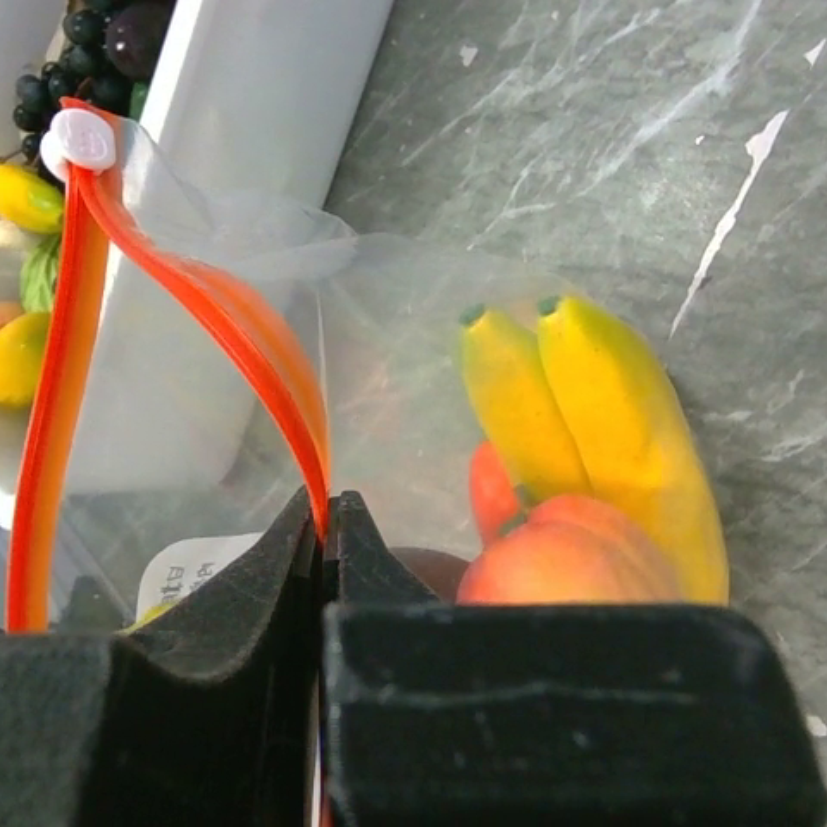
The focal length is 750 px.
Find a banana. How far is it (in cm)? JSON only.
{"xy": [610, 386], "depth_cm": 24.3}
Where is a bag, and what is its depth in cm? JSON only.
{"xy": [483, 404], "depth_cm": 26.7}
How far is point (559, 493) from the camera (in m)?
0.264
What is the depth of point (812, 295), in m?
0.287
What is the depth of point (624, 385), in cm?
24.3
